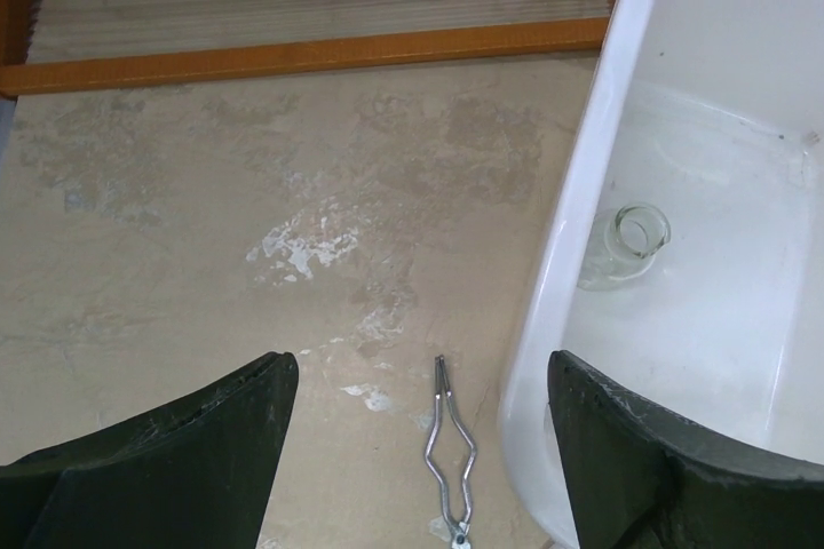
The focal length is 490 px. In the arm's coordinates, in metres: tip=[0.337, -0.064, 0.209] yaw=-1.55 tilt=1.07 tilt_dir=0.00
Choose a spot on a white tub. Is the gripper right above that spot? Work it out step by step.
White tub: pixel (757, 132)
Spot straight below the gripper: (422, 379)
Error right in the image ≈ 0.261 m
Error up in the image ≈ 0.191 m
Image right, in the arm's axes = (cos(yaw), sin(yaw)) = (cos(-1.55), sin(-1.55)) = (0.021, -1.000)
Image up, in the arm's axes = (-sin(yaw), cos(yaw)) = (1.000, 0.021)
Move = error right × image right + error up × image up = 0.261 × (0.021, -1.000) + 0.191 × (1.000, 0.021) = (0.196, -0.257) m
New position = tip + move = (0.337, -0.064) + (0.196, -0.257) = (0.533, -0.321) m
Distance to move = √(0.196² + (-0.257)²) = 0.323 m
Lined up (within 0.02 m)? 0.323 ≥ 0.02, so no
